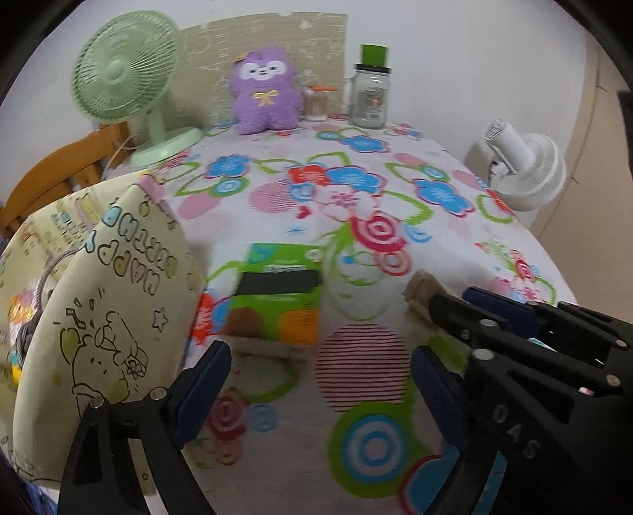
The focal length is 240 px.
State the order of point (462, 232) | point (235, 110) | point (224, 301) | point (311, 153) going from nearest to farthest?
point (224, 301), point (462, 232), point (311, 153), point (235, 110)

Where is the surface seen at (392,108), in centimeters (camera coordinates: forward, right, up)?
(51.7, 19.7, 44.9)

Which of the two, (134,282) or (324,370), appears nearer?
(134,282)

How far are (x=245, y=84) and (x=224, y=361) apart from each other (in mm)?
491

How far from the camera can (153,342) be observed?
0.358 feet

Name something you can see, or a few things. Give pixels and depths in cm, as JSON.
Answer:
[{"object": "bag", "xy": [111, 317], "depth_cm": 8.1}]

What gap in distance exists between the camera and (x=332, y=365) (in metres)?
0.14

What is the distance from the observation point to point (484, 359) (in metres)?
0.06

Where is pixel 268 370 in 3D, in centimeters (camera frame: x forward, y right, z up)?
(13.4, -3.0, -5.5)

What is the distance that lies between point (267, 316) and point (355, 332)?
58 mm

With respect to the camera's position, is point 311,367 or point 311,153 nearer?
point 311,367

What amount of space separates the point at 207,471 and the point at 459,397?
13.0 cm

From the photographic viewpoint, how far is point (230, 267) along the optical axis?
0.18 metres

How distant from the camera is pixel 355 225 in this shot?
219 millimetres

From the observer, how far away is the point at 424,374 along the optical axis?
0.296 ft

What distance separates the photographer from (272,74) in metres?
0.35

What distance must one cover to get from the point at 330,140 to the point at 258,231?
25.7 cm

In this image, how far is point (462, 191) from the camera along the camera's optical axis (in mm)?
281
